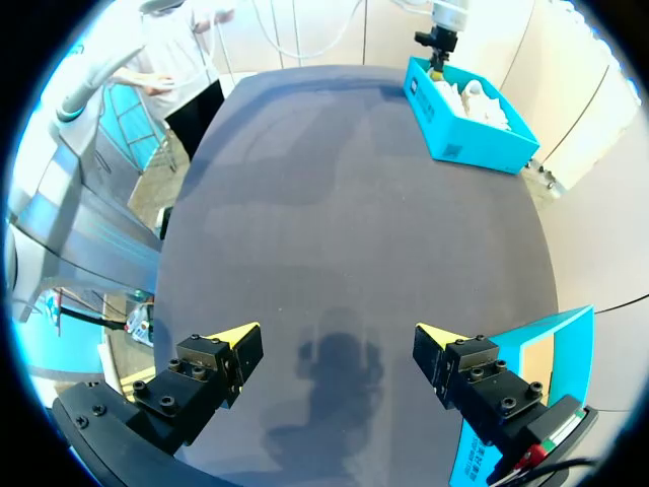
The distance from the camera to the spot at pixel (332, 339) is 0.323 metres.
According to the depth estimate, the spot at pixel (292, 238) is 0.381 metres from the camera.
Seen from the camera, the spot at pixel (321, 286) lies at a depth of 0.352 metres.
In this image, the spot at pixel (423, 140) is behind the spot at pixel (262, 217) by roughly 0.071 metres.
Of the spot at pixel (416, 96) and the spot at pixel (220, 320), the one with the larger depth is the spot at pixel (416, 96).
